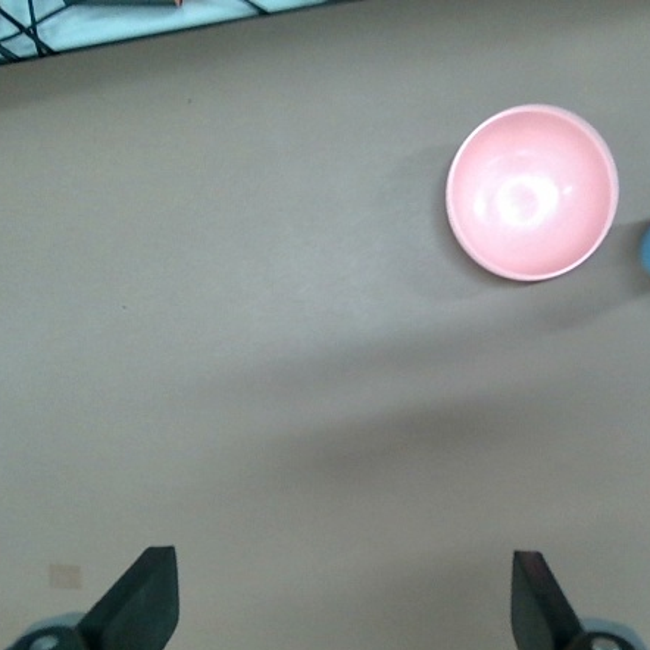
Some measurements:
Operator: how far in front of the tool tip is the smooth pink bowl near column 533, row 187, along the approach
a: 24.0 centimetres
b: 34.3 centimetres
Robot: b: 34.3 centimetres
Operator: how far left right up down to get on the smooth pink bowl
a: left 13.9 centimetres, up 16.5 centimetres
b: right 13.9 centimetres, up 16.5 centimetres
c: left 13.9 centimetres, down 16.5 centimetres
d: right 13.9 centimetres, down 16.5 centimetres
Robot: b: right 13.9 centimetres, up 16.5 centimetres
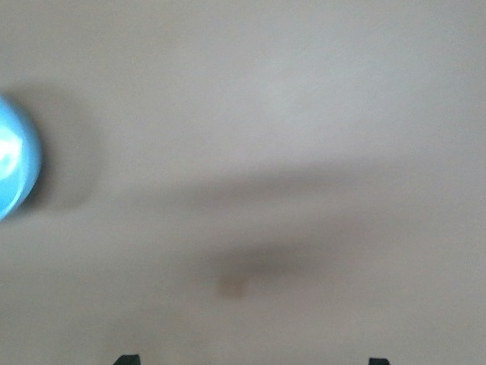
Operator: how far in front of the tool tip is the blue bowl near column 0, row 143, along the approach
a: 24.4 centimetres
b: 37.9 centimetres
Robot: a: 24.4 centimetres
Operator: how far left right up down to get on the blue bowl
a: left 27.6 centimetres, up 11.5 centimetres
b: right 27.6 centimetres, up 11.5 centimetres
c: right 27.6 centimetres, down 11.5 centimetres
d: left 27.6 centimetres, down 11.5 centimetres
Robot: a: left 27.6 centimetres, up 11.5 centimetres
